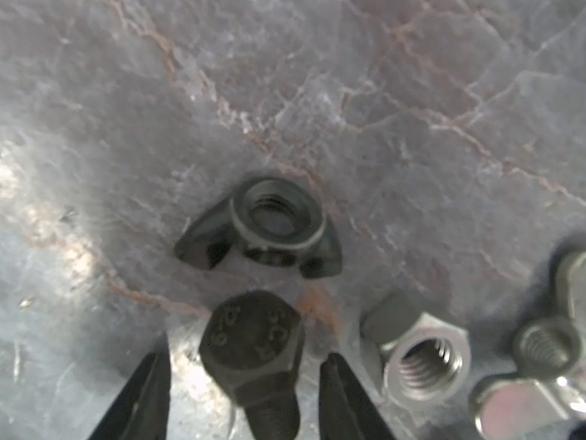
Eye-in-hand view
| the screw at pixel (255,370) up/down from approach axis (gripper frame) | Up 16 millimeters. |
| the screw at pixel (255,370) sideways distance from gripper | Right 3 millimeters. |
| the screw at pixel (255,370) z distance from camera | 79 millimeters. |
